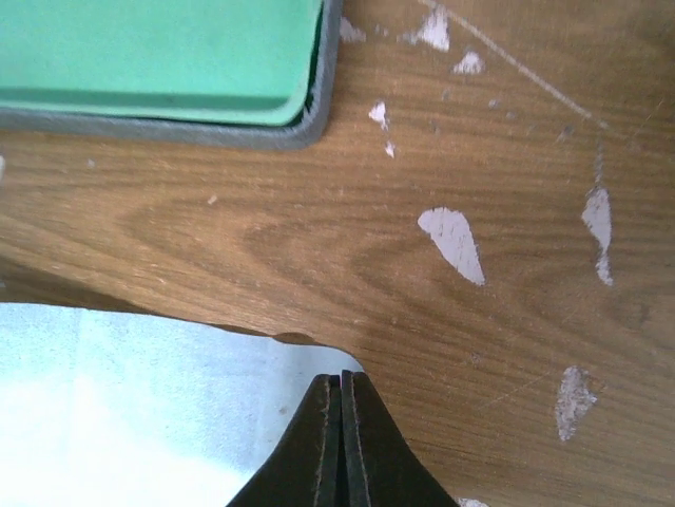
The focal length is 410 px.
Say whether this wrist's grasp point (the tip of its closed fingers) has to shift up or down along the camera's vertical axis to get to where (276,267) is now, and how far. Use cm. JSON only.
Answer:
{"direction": "up", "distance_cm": 3.0}

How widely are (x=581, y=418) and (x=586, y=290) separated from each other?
31mm

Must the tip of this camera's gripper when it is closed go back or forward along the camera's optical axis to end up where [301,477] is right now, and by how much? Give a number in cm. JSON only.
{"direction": "back", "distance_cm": 4.1}

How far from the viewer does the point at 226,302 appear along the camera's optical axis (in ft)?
0.368

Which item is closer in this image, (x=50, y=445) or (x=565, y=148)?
(x=565, y=148)

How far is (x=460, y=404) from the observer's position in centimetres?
10.3

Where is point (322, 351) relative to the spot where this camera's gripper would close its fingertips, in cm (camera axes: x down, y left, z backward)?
(-0.8, 0.5, -1.2)

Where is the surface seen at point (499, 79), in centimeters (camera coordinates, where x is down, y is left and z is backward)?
(-4.3, -3.9, -10.1)

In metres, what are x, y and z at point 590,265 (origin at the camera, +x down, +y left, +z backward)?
(0.002, -0.060, -0.098)

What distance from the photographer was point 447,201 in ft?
0.338

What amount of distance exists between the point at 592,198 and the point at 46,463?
0.540 feet

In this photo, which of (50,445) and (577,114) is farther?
(50,445)

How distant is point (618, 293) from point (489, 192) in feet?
0.126

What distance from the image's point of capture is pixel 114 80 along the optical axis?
0.114 meters

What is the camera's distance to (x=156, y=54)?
112 millimetres

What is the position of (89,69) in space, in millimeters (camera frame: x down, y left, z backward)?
(-53, 71, -116)

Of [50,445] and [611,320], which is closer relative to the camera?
[611,320]

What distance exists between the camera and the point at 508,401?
101 mm

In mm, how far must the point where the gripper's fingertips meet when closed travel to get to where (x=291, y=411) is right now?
20

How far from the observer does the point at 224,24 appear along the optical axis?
4.31 inches

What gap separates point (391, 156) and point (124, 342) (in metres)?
0.089

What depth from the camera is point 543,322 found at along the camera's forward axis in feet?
0.327

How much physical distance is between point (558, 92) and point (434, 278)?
5.4cm

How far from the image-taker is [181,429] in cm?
11.3

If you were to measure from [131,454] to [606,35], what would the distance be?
164 millimetres
